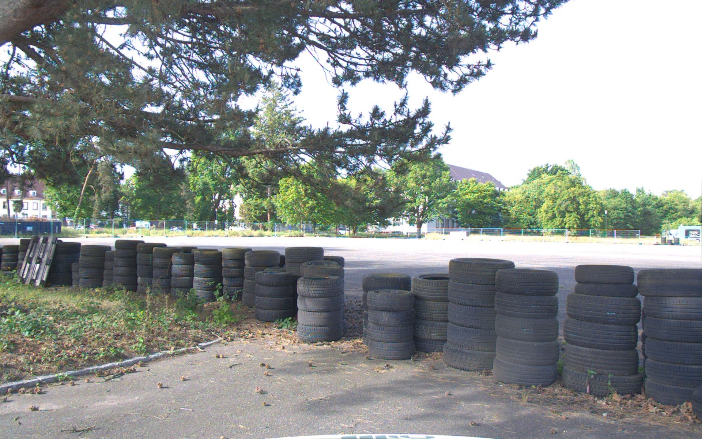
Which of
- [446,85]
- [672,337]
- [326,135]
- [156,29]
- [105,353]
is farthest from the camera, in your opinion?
[326,135]

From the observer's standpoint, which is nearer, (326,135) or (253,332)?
(253,332)

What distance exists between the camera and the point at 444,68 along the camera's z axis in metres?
8.92

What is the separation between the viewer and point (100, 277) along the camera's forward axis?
1372cm

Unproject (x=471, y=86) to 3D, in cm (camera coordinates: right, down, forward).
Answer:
(179, -194, 924)

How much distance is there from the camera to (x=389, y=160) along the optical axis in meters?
9.53

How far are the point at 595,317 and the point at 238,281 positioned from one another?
7277 millimetres

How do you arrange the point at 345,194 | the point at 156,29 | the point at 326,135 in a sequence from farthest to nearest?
the point at 326,135
the point at 345,194
the point at 156,29

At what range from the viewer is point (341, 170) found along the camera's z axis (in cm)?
1223

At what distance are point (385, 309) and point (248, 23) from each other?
157 inches

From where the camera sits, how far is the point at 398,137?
11112 mm

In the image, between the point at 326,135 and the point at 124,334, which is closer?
the point at 124,334

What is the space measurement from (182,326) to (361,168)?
4.19 metres

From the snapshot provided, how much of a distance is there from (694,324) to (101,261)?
1231 centimetres

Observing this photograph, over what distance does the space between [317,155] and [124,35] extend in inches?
247

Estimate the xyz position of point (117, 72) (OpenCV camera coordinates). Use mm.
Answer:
(-2735, -1555, 6749)

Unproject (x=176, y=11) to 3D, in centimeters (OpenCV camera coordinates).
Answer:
(-104, -112, 340)

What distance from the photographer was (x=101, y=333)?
7.06 metres

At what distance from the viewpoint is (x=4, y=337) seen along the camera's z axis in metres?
6.19

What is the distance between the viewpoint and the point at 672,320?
17.2ft

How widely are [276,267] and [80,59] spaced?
6.36 m

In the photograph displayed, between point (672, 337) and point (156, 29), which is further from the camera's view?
point (672, 337)

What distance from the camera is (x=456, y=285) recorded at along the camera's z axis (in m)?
6.62
